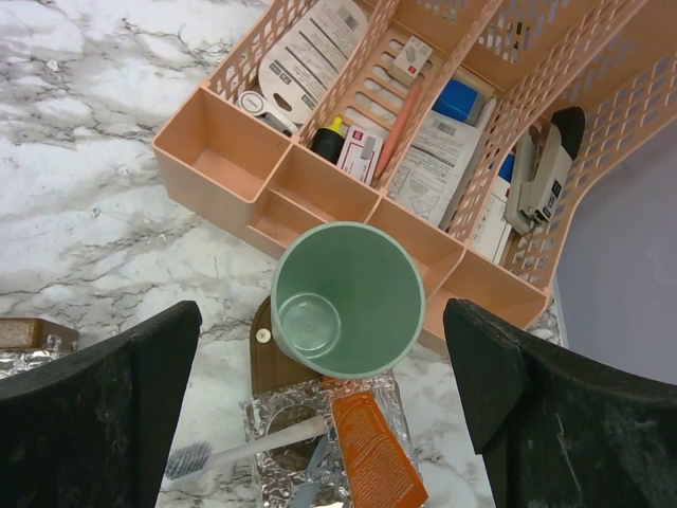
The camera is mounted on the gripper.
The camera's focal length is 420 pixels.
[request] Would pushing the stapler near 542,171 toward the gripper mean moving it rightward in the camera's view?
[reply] no
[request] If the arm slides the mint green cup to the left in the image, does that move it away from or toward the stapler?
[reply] away from
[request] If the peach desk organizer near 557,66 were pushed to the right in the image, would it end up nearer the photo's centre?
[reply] no
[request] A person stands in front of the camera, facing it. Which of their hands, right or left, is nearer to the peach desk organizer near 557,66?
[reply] left
